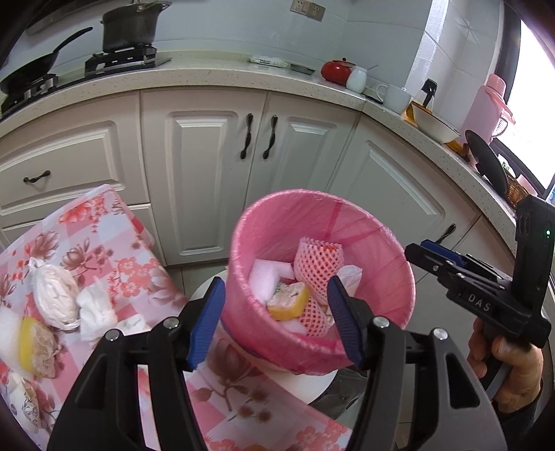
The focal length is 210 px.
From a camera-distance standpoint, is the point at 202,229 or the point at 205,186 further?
the point at 202,229

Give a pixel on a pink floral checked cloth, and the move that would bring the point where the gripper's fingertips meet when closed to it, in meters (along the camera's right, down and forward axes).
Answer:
(101, 243), offset (-0.259, -0.013, 0.107)

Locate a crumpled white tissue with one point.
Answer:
(95, 310)

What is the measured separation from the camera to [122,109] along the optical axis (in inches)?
12.78

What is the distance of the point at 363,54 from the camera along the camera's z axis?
0.68 meters

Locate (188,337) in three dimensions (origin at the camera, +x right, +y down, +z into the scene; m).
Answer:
(-0.035, 0.043, 0.072)

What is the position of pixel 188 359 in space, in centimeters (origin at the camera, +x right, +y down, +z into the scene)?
(-3.2, 4.8, 6.3)

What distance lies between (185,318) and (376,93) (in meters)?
0.84

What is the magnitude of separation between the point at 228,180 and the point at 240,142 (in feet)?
0.41

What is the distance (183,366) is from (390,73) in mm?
984

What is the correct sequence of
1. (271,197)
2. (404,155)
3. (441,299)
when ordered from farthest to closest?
(404,155)
(441,299)
(271,197)

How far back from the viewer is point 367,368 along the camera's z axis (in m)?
0.06

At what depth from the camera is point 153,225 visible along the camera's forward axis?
0.60 metres

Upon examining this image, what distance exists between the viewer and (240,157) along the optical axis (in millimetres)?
549

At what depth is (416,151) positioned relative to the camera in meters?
0.41

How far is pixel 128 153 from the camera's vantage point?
16.08 inches

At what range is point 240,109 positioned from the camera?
444 mm

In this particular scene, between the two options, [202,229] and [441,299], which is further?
[202,229]

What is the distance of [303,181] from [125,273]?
0.60 m
